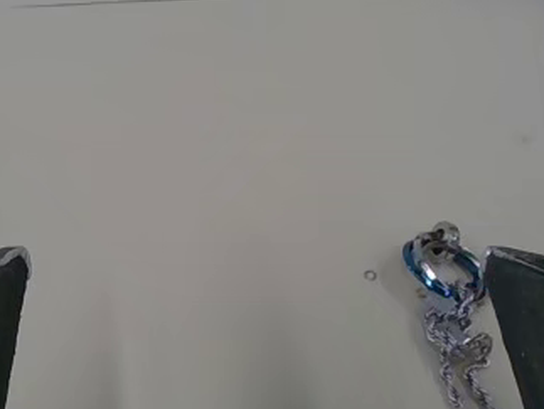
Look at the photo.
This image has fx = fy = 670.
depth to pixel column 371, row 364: 16cm.
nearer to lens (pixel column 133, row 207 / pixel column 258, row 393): Pixel column 258, row 393.
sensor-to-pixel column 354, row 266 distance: 18cm.
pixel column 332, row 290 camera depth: 17cm.
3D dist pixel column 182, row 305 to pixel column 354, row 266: 5cm.
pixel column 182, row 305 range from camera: 16cm.
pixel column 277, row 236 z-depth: 18cm.
